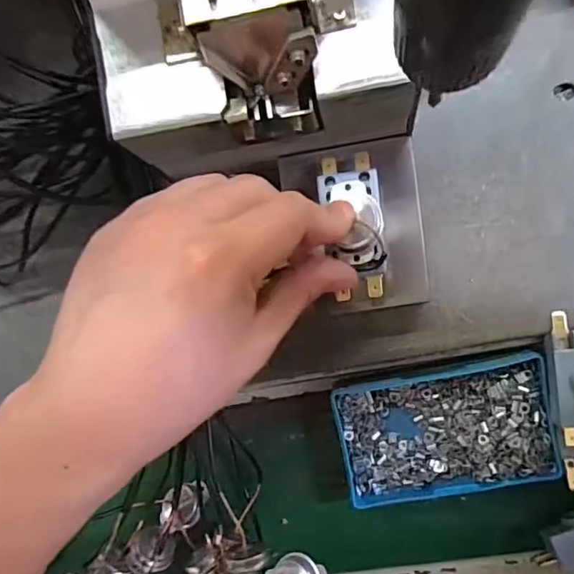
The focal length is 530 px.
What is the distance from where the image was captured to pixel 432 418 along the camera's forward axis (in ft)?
0.980

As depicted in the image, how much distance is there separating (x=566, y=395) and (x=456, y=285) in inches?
3.00

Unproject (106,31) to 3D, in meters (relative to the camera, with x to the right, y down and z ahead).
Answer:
(-0.072, -0.102, 0.227)

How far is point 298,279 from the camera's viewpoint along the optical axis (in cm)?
21.7

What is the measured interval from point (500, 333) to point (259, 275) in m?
0.152

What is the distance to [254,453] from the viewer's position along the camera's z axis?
0.317 m

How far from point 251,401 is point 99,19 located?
8.14 inches

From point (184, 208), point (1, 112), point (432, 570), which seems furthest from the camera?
point (432, 570)

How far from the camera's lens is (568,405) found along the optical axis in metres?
0.252

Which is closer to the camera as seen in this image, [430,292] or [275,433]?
[430,292]

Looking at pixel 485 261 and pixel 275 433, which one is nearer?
pixel 485 261

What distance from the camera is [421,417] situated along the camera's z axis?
0.300 metres

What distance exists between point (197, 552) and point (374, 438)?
12.6cm

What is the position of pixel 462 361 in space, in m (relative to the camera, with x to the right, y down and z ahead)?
(0.098, 0.042, 0.289)

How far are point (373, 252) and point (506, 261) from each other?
0.081 metres

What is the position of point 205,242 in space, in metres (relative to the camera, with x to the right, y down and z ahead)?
(-0.027, -0.014, 0.177)

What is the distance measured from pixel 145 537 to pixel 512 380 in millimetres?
232

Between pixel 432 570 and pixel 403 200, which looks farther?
pixel 432 570

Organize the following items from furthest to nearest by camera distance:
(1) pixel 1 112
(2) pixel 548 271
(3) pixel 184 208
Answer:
(2) pixel 548 271 > (1) pixel 1 112 > (3) pixel 184 208

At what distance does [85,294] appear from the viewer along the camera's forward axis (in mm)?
189

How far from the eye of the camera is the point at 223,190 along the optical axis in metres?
0.202

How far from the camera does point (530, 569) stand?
11.42 inches

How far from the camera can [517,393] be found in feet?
0.923
